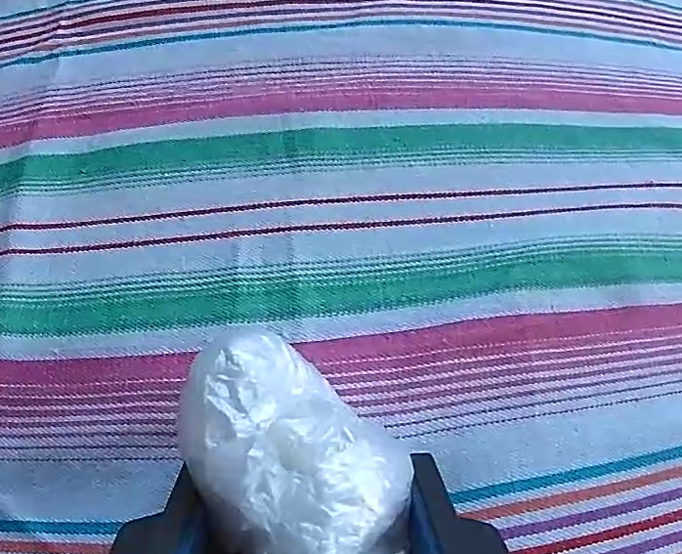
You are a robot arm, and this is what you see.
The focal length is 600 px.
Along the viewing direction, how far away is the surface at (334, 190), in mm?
About 156 mm.
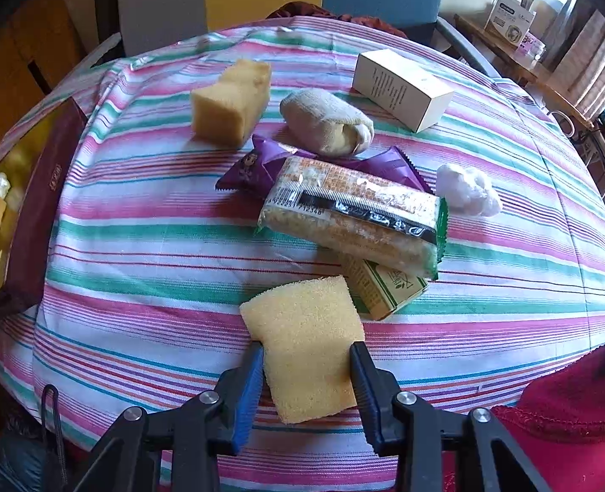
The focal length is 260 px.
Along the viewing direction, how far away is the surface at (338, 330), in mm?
About 117 mm.
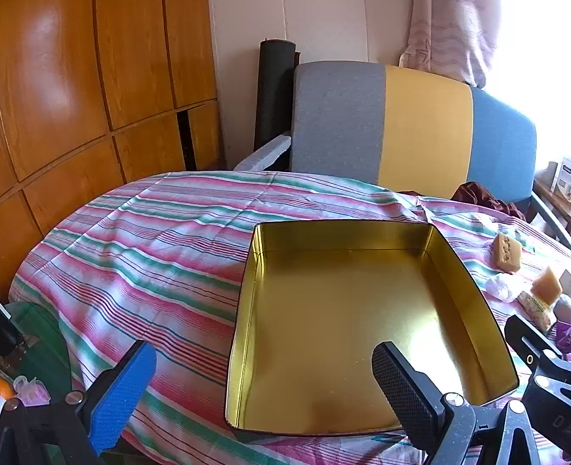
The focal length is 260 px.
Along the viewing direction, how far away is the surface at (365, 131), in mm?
About 943 mm.
